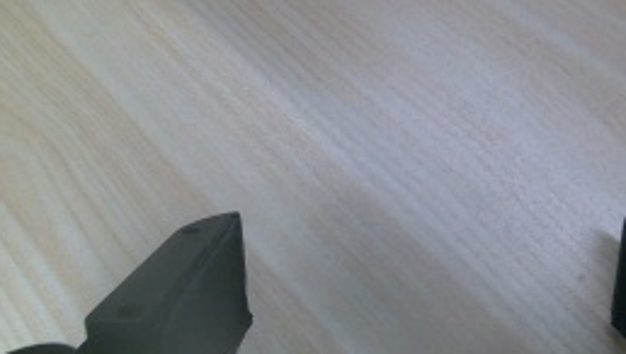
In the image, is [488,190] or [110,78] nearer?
[488,190]

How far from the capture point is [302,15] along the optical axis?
0.453 ft

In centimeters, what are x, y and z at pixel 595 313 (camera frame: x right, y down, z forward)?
(5.7, 2.8, 9.8)

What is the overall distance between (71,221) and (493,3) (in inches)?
4.63

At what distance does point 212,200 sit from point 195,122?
0.021 meters

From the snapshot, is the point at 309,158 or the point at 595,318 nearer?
the point at 595,318

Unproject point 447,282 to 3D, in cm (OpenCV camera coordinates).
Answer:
(2.9, 2.3, 10.9)

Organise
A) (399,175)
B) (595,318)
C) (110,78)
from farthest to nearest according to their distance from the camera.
(110,78) → (399,175) → (595,318)

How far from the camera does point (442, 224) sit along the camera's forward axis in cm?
11.3

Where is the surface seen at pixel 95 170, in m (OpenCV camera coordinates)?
(-0.055, -0.001, 0.144)

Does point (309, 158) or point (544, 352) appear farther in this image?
point (309, 158)

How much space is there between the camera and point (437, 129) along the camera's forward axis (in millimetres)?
119

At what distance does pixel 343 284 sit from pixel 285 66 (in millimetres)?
56

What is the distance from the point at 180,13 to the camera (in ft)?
0.491

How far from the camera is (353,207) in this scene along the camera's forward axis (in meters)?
0.120

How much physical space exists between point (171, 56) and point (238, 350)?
0.256 ft

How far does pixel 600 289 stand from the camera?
0.325 feet

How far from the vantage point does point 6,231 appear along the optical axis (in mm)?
147

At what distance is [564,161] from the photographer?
10.8 cm

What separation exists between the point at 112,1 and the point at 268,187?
74 mm

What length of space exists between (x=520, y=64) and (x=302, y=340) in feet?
0.261

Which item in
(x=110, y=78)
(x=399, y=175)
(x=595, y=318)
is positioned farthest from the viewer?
(x=110, y=78)

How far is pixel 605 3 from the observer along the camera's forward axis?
0.115 meters
